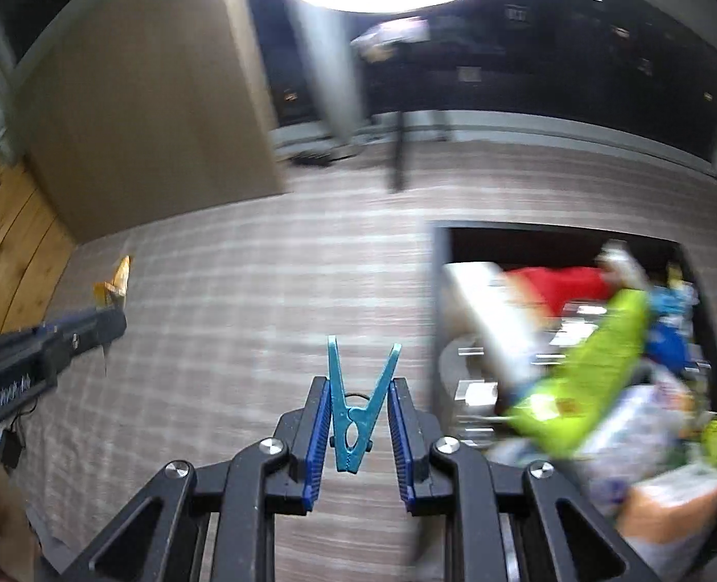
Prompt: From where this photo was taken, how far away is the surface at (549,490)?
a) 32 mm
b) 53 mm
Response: b)

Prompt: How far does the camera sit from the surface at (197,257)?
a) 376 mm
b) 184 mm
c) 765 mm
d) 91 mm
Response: a)

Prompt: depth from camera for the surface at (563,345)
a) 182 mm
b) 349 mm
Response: a)

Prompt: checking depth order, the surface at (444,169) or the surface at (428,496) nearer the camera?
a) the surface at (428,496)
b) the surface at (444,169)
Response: a)

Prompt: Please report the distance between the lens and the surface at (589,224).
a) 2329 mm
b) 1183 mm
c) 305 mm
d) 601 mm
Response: c)

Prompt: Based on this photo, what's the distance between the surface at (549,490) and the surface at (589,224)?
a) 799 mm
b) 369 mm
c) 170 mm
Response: b)

